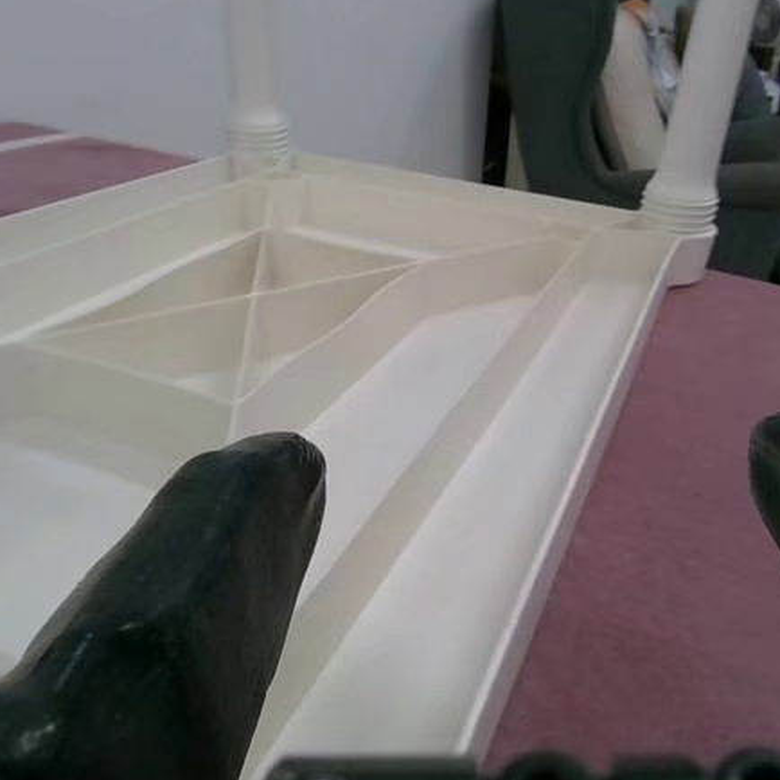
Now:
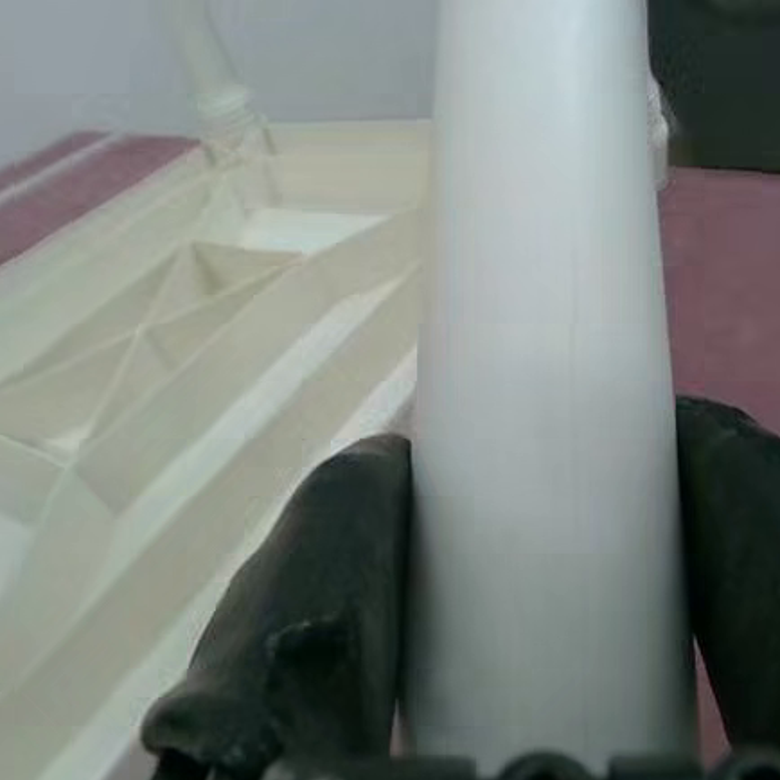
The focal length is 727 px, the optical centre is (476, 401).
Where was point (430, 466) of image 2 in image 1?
moved
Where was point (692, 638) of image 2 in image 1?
on the gripper
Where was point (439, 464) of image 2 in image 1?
moved
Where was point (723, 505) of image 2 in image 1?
on the gripper
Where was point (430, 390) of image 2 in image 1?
moved
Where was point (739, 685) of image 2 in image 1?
on the gripper
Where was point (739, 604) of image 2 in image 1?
on the gripper
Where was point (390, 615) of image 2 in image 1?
on the gripper
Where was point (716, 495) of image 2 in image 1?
on the gripper
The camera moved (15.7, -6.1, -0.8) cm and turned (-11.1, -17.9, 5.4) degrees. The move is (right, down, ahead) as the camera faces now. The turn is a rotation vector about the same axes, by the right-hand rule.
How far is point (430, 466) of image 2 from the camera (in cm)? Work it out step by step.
In image 1: it moved, so can't triangulate
Depth by eye ≈ 8.3 cm
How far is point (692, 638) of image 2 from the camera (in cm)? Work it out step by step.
In image 1: it moves with the camera, so can't triangulate
Depth by eye ≈ 8.0 cm
